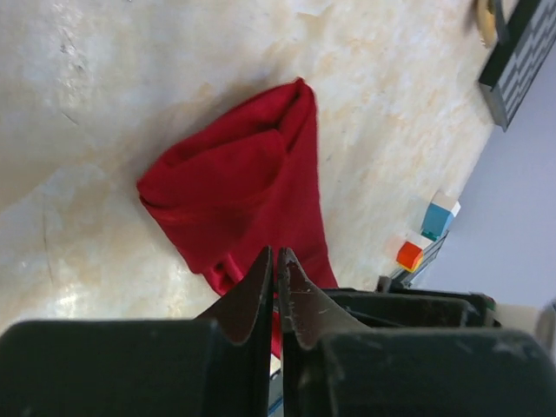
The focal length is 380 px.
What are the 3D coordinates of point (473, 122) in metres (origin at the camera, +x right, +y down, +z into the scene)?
(0.275, -0.122, 0.528)

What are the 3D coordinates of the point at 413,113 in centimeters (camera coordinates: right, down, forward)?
(12.0, -8.4, 33.0)

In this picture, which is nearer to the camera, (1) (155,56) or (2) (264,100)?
(1) (155,56)

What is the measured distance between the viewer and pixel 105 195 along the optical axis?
0.131m

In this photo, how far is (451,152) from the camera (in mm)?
515

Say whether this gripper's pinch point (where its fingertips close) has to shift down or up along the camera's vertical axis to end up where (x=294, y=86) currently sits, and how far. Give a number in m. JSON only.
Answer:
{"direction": "up", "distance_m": 0.073}

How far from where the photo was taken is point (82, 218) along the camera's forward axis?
12.8cm

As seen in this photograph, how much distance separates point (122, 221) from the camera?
5.56 inches

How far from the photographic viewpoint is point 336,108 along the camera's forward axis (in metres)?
0.223

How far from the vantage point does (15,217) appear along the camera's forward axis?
0.361 feet

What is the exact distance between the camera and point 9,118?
97 millimetres

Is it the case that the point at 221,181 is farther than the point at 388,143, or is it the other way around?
the point at 388,143

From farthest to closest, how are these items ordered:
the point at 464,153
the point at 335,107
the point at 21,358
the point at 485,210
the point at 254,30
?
the point at 485,210 > the point at 464,153 > the point at 335,107 > the point at 254,30 > the point at 21,358

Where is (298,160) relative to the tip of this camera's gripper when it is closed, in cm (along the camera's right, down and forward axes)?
(1.0, -4.3, 3.3)

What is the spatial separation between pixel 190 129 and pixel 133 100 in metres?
0.028

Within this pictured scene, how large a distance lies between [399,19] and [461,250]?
72.1 cm

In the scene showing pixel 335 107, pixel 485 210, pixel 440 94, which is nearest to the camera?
pixel 335 107

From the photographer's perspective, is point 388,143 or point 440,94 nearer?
point 388,143

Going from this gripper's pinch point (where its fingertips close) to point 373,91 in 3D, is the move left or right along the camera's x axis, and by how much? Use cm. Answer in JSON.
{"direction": "right", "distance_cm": 6.5}

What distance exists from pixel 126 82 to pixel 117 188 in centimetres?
3.8

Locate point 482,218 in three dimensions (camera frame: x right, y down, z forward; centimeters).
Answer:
(43.3, 2.1, 79.2)

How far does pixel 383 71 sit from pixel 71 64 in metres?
0.199

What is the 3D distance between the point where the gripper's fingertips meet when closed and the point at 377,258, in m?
0.344

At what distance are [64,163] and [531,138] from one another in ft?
2.676

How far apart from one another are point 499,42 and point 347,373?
505 millimetres

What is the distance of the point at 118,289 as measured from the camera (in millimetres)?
156

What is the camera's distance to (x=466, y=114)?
1.562ft
